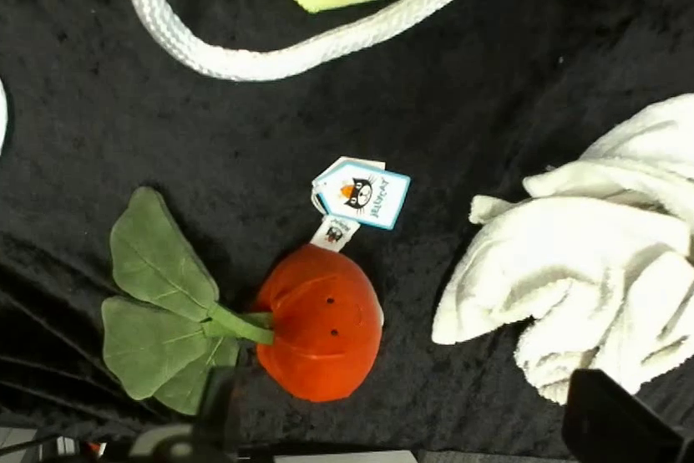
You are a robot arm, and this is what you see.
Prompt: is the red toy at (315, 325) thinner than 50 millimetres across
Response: No.

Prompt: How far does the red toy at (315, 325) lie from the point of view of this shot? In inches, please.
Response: Roughly 12.4 inches.

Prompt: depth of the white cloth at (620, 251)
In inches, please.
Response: Roughly 12.5 inches.

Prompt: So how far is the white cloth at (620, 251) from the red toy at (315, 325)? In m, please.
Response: Roughly 0.163 metres.

